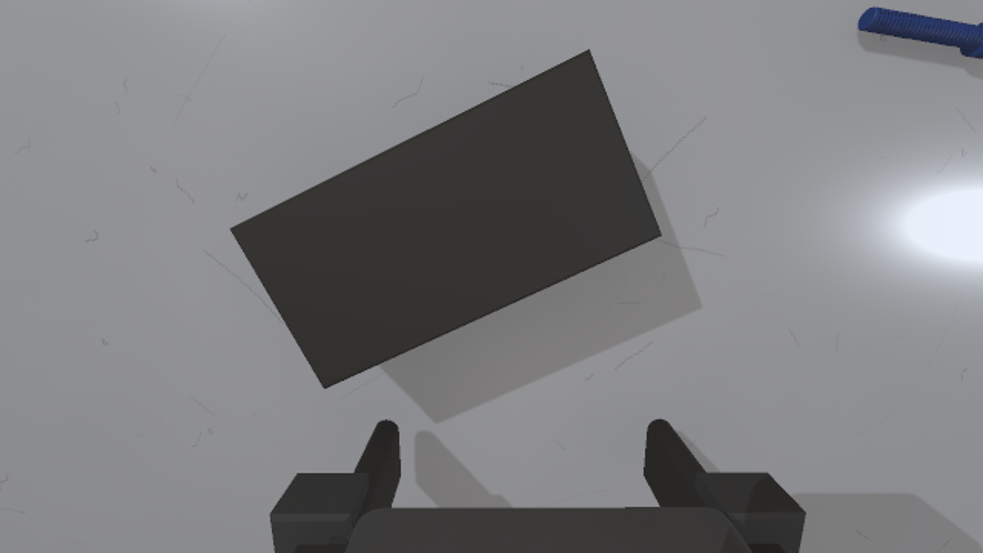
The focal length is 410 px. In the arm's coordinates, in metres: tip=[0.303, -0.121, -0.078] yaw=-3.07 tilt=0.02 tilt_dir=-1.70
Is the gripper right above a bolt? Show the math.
Bolt: pixel (925, 29)
Where the gripper would land: (519, 429)
Offset right in the image ≈ 0.112 m
Offset up in the image ≈ 0.127 m
Image right, in the arm's axes = (cos(yaw), sin(yaw)) = (cos(-3.07), sin(-3.07)) = (-0.997, -0.072)
Image up, in the arm's axes = (-sin(yaw), cos(yaw)) = (0.072, -0.997)
Move = offset right × image right + offset up × image up = 0.112 × (-0.997, -0.072) + 0.127 × (0.072, -0.997) = (-0.103, -0.135) m
Target = tip + move = (0.303, -0.121) + (-0.103, -0.135) = (0.200, -0.256) m
Distance to move = √((-0.103)² + (-0.135)²) = 0.170 m
Lined up (within 0.02 m)? 0.170 ≥ 0.02, so no
